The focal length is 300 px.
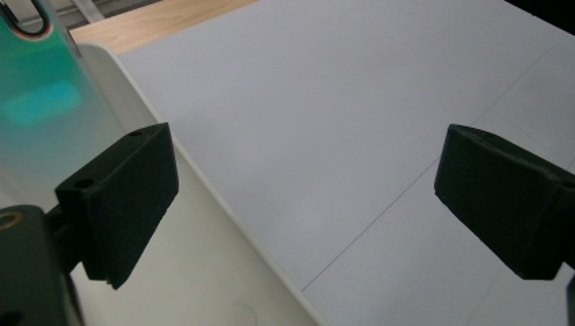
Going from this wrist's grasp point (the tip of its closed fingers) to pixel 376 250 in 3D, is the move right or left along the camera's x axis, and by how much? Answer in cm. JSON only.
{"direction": "right", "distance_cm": 6.4}

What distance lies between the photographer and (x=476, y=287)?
221mm

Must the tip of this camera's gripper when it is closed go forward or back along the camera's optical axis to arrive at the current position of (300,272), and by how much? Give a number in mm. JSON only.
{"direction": "forward", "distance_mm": 106}

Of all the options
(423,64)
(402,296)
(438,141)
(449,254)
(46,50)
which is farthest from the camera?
(423,64)

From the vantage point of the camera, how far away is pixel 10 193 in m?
0.209

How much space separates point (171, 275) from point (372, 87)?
0.267 metres

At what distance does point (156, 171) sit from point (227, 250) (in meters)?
0.141

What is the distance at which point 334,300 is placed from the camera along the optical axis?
205 mm

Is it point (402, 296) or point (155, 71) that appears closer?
point (402, 296)

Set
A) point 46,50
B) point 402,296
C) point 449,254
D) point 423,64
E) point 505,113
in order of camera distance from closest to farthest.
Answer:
point 46,50 < point 402,296 < point 449,254 < point 505,113 < point 423,64

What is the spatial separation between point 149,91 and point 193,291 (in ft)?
0.639

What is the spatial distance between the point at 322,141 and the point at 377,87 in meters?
0.105

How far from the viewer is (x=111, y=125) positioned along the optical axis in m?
0.227

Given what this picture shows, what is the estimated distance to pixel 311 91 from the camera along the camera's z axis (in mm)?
312

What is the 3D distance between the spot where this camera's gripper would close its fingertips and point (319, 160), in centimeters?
16.1

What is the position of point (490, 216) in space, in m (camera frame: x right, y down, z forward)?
(0.052, 0.014, 0.075)

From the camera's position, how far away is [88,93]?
7.87 inches

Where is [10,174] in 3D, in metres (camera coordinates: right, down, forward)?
(-0.188, 0.008, 0.198)

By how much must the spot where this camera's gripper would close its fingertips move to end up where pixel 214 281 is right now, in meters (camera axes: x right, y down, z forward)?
(-0.055, 0.086, 0.095)

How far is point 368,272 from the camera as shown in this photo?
0.218 meters

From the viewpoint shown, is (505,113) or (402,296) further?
(505,113)

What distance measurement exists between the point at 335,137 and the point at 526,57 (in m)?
0.312

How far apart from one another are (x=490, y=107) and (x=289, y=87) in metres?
0.227

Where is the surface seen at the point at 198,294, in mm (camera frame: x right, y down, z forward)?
(-60, 88, 198)

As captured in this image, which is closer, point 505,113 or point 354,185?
point 354,185

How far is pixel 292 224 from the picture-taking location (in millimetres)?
232

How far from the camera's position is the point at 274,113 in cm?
29.1
